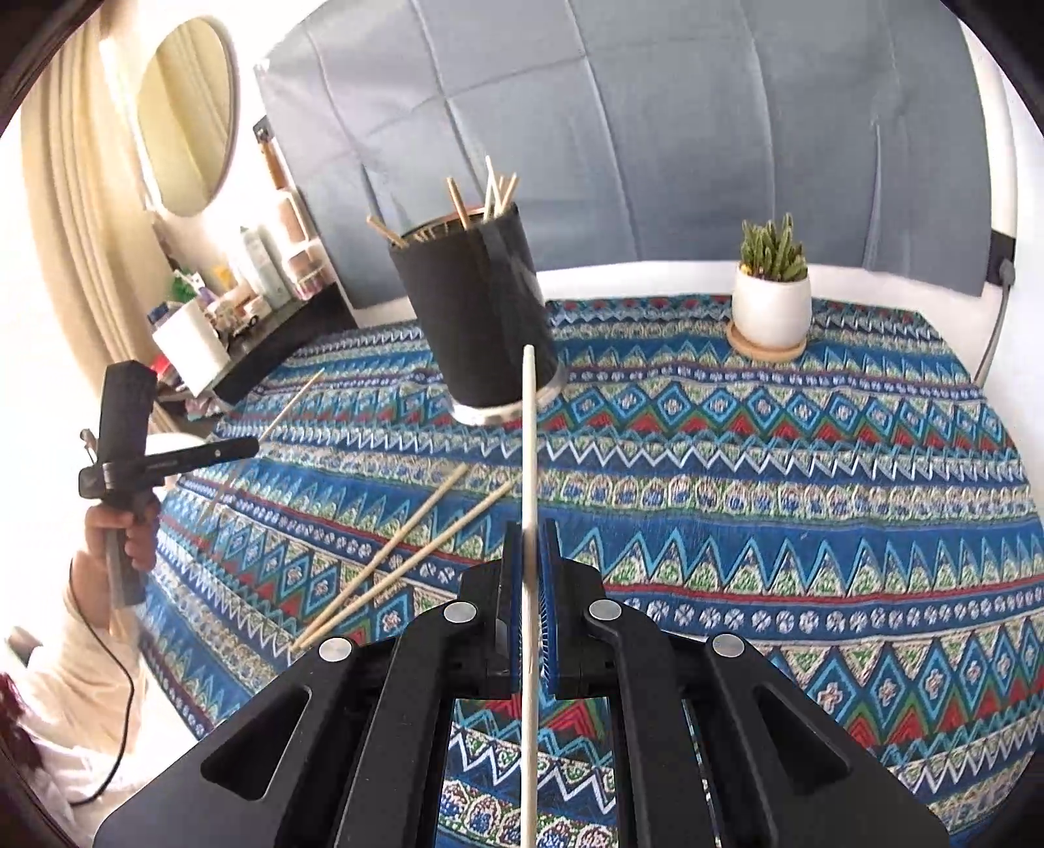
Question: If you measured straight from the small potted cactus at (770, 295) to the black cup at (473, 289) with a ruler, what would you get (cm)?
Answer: The distance from the small potted cactus at (770, 295) to the black cup at (473, 289) is 23.9 cm.

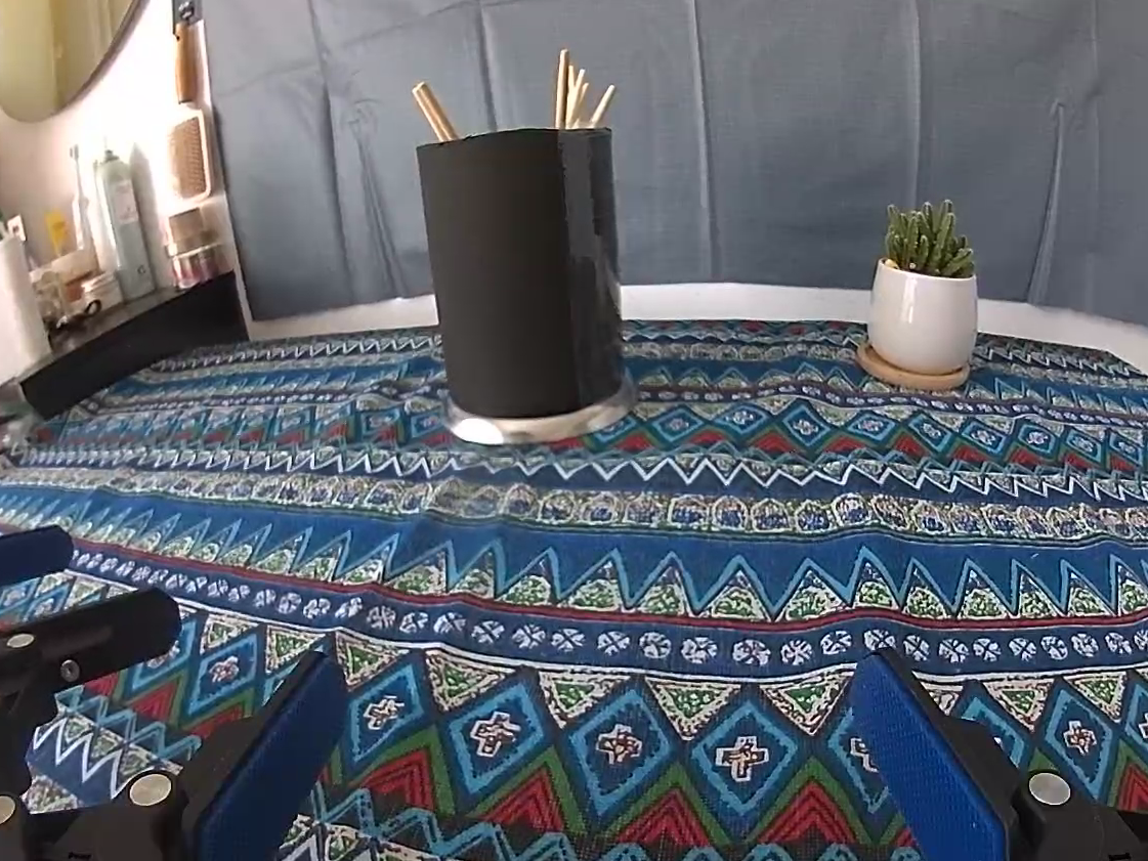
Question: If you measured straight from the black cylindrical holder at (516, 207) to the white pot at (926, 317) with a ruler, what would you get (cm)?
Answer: The distance from the black cylindrical holder at (516, 207) to the white pot at (926, 317) is 26.1 cm.

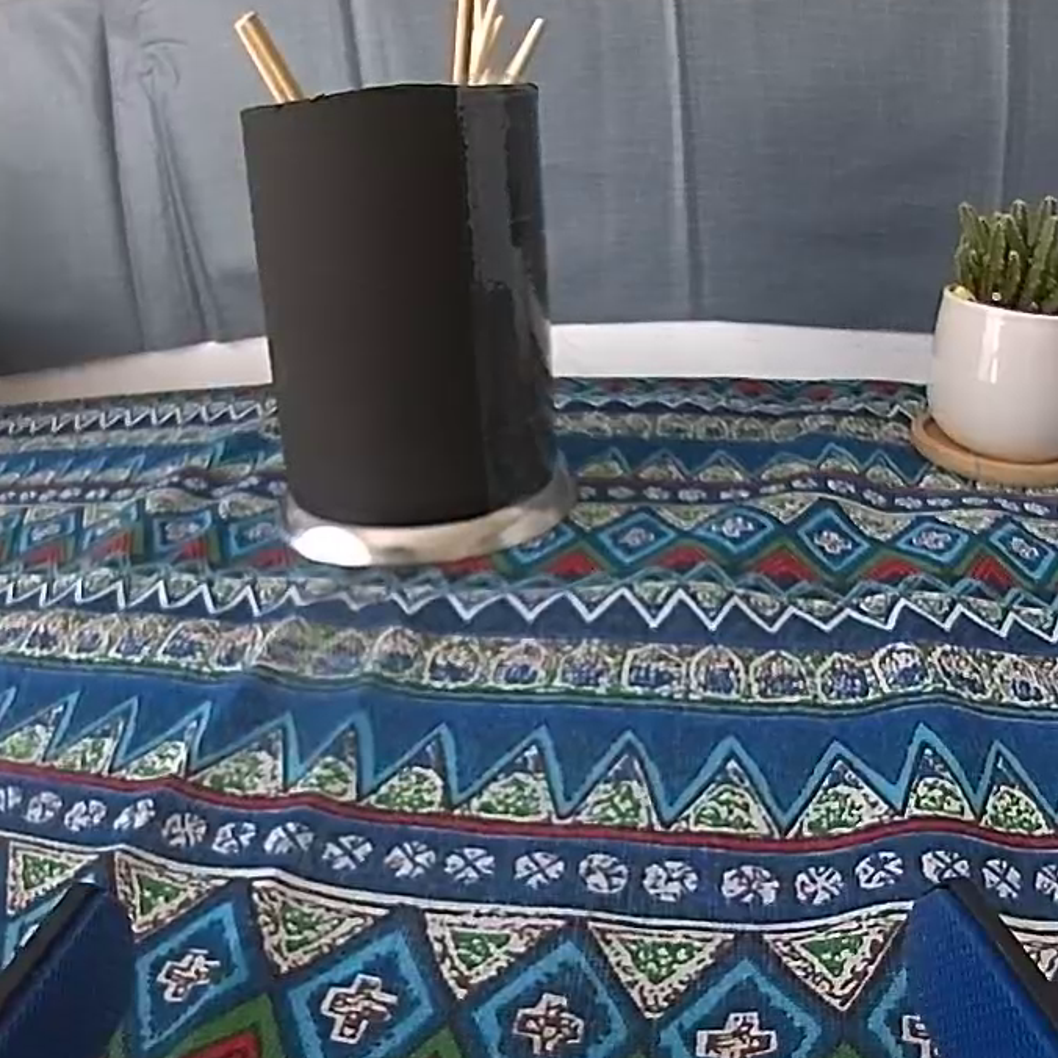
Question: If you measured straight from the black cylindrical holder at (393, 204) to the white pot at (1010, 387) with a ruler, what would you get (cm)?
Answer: The distance from the black cylindrical holder at (393, 204) to the white pot at (1010, 387) is 26.0 cm.

